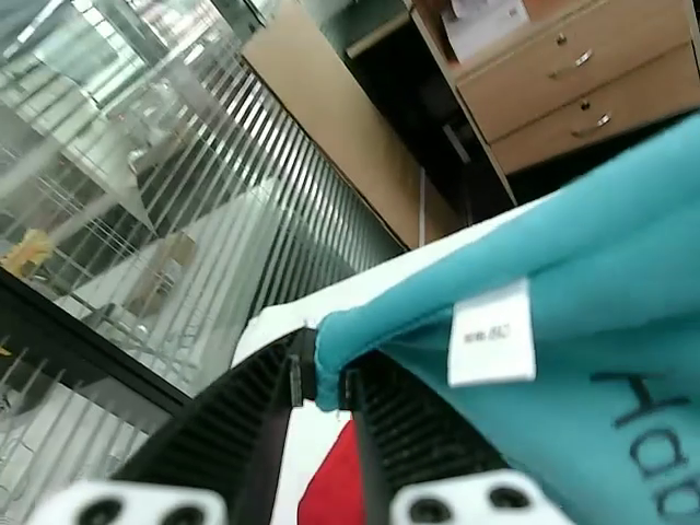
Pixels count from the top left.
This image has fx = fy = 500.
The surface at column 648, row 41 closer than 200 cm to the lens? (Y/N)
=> Y
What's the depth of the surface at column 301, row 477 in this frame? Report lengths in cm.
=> That's 49.4 cm.
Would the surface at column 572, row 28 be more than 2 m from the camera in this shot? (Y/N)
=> N
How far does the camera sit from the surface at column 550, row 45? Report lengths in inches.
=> Roughly 48.2 in.
